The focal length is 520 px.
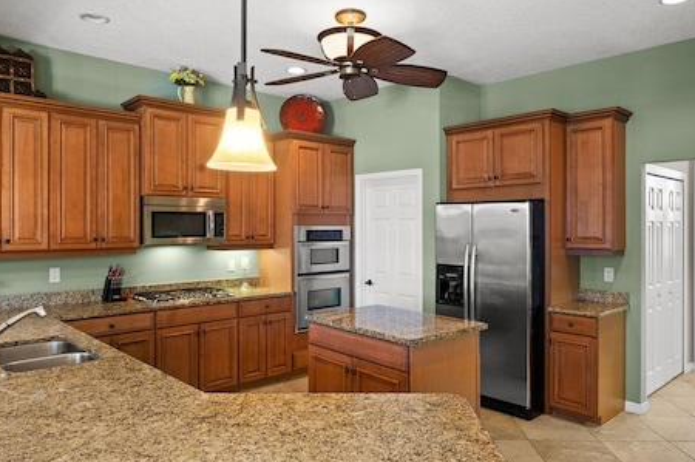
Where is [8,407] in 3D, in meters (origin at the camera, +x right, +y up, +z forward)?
(-1.08, -0.56, 1.69)

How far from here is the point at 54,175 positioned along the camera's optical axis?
3.86 meters

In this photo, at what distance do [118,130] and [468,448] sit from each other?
149 inches

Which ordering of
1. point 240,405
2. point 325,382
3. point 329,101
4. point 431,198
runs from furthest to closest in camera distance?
point 329,101 > point 431,198 > point 325,382 > point 240,405

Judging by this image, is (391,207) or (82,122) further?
(391,207)

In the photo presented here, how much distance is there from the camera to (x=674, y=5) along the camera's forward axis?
10.6 feet

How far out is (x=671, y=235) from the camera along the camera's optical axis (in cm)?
469

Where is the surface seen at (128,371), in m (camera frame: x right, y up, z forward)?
(-0.88, -0.56, 2.12)

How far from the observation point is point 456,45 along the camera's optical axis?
3979mm

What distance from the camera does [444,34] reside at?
148 inches

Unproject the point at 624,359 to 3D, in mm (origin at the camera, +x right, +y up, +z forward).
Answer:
(2247, -1038, 4214)

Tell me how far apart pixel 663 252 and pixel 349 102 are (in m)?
3.34

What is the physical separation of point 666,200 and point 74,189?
193 inches

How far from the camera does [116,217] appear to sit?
416 centimetres

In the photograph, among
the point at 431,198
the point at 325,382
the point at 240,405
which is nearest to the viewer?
the point at 240,405

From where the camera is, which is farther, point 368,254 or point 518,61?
point 368,254

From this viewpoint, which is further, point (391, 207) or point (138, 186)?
point (391, 207)

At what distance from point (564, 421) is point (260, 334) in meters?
2.63

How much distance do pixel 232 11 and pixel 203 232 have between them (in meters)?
1.96

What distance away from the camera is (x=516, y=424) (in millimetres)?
4019

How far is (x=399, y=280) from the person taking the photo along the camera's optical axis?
5214 millimetres

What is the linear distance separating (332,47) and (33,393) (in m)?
2.48

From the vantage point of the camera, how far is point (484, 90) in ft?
17.0
